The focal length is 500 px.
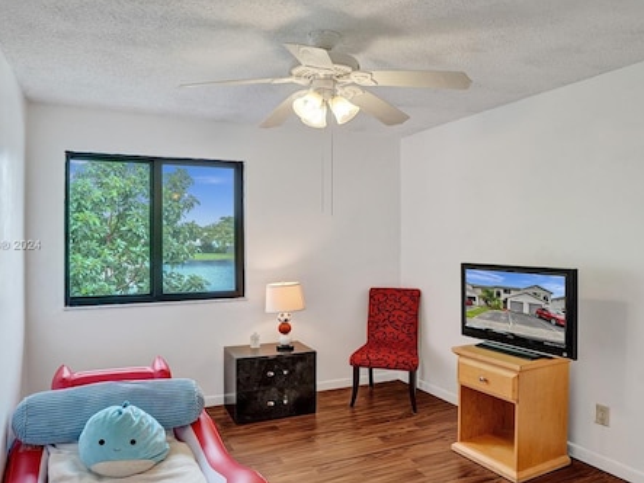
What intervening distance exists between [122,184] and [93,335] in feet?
4.15

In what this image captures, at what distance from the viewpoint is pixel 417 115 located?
4.20 metres

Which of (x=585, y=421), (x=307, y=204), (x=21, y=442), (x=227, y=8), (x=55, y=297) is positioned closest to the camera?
(x=227, y=8)

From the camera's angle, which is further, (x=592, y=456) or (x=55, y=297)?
(x=55, y=297)

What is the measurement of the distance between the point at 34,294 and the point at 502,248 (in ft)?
12.0

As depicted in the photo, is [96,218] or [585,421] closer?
[585,421]

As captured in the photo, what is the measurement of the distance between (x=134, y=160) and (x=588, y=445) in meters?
4.00

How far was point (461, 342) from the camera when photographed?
4.34 m

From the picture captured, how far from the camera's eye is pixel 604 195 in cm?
317

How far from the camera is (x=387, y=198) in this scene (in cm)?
514

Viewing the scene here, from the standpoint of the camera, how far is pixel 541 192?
3606 mm

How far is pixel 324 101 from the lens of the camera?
2.58 m

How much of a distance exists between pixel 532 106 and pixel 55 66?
3200 millimetres

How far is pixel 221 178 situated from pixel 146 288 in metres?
1.18

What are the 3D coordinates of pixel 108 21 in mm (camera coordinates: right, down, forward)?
(-1009, -1039, 2356)

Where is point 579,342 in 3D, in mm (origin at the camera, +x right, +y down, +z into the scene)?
(1713, 673, 3320)

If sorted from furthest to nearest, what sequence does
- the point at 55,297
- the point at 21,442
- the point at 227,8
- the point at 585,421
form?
the point at 55,297 > the point at 585,421 > the point at 21,442 > the point at 227,8

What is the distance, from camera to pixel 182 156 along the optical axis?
14.1 feet

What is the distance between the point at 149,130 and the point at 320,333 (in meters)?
2.41

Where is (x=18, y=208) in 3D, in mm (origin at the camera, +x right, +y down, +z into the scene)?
(-2052, -221, 3358)

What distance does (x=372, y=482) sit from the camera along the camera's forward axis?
3.01 meters

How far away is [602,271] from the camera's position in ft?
10.4

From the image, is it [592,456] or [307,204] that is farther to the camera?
[307,204]
